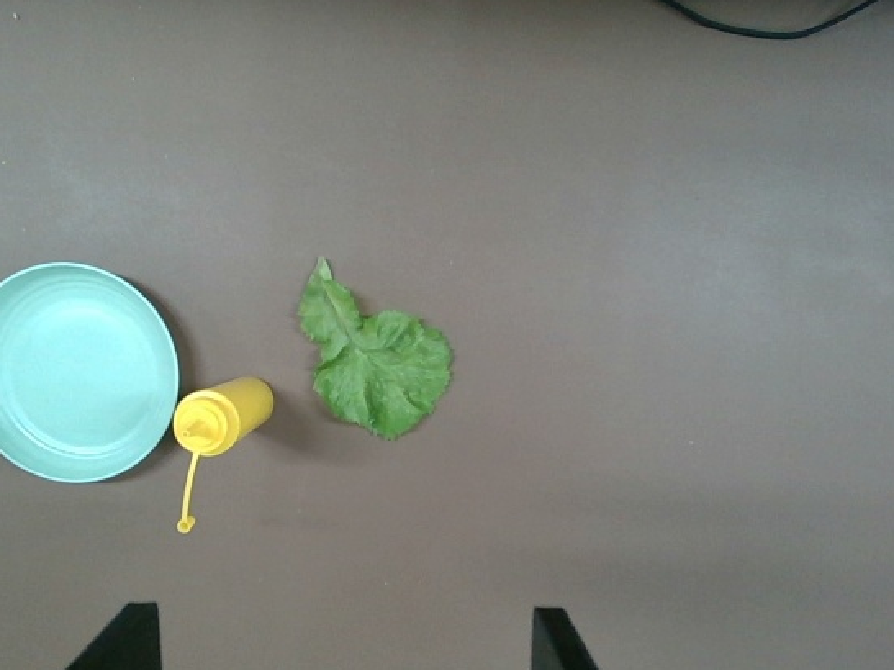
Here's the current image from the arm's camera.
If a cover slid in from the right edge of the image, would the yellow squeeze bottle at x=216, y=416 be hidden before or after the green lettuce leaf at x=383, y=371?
after

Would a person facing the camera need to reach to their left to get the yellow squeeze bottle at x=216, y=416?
no

